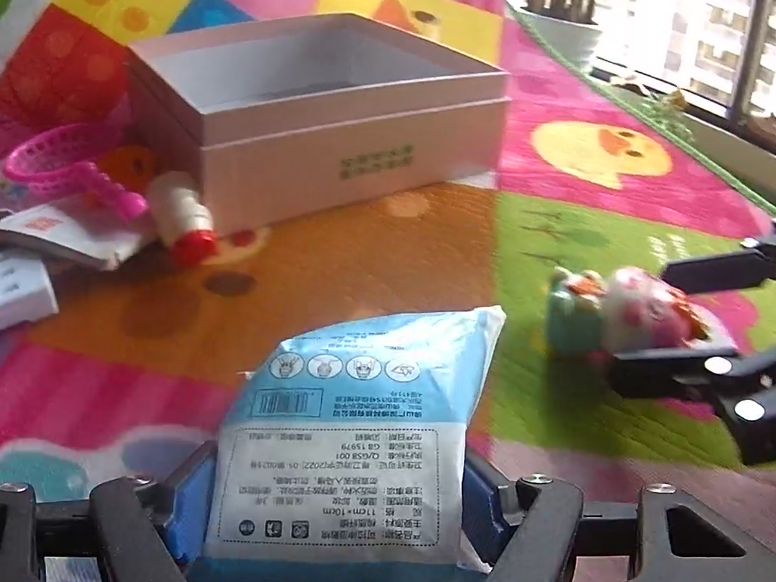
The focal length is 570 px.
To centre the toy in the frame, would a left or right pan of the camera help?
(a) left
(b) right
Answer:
b
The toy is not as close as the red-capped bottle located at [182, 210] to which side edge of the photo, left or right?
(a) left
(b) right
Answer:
a
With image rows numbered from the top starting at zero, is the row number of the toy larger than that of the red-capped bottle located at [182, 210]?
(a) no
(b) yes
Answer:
b
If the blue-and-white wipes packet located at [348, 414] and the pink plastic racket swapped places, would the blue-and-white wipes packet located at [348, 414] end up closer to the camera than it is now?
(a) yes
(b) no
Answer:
b
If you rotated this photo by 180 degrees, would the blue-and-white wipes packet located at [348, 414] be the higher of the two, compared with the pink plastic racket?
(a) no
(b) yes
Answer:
b
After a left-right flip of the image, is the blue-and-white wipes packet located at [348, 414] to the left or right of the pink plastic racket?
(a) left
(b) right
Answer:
a
